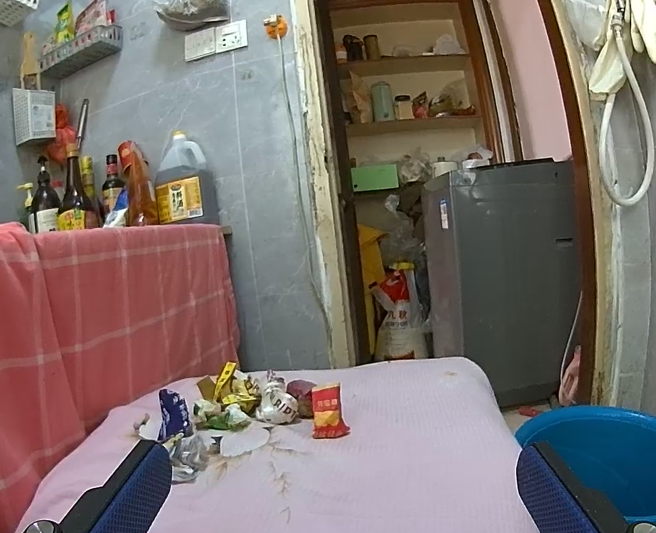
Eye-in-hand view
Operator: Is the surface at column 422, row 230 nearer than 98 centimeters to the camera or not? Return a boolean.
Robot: False
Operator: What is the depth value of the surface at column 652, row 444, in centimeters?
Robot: 39.9 centimeters, roughly.
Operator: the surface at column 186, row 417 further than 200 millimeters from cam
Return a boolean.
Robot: True
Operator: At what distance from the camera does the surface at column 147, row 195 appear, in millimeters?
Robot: Depth: 871 millimeters.
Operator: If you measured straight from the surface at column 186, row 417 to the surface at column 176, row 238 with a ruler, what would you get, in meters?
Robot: I'd say 0.398 meters.
